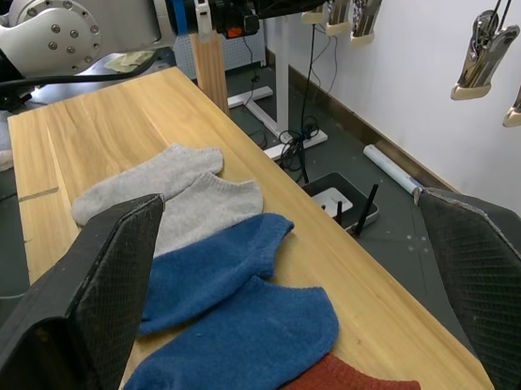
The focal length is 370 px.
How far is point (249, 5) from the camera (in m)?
0.31
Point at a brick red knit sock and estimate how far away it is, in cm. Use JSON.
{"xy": [331, 373], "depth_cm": 27.7}
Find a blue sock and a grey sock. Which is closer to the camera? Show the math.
Blue sock: pixel (191, 277), depth ≈ 33.7 cm
Grey sock: pixel (171, 172), depth ≈ 46.9 cm
Compare the depths: 33.7 < 46.9
Closer: blue sock
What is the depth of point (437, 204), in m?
0.10
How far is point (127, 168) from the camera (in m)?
0.51
